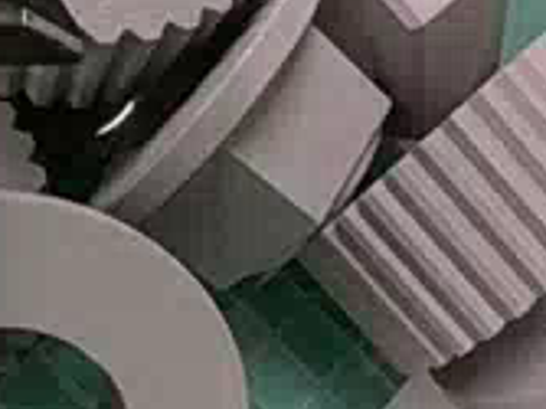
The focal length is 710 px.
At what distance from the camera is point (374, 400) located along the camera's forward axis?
0.256 m

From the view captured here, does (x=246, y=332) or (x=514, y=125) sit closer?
(x=514, y=125)

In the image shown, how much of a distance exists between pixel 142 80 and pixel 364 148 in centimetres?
6.3

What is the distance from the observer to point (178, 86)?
0.207 m

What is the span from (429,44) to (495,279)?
0.244ft

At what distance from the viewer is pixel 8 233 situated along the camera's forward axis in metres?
0.155

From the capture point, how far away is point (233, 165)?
0.183 metres

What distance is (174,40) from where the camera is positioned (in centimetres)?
18.4

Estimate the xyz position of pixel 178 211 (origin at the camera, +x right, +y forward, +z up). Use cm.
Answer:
(-2.4, 19.5, -0.2)

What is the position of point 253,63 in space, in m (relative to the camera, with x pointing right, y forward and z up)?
(-0.004, 0.177, 0.034)

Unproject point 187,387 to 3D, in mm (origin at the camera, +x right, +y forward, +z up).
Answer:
(-19, 164, -42)

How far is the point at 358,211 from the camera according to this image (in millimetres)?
185

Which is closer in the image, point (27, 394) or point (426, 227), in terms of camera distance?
point (426, 227)

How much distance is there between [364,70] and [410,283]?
0.074m

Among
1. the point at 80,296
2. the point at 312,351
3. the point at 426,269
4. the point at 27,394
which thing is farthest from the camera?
the point at 312,351

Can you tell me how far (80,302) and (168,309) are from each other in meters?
0.018

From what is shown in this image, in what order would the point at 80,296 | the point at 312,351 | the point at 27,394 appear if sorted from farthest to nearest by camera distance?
1. the point at 312,351
2. the point at 27,394
3. the point at 80,296

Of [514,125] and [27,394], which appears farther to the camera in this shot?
[27,394]

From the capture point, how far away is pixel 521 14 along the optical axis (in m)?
0.234

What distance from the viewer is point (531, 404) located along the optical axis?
0.189 m

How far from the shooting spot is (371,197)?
7.17 inches

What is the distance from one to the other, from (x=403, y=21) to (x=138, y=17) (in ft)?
0.237

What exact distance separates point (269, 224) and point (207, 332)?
0.128 ft
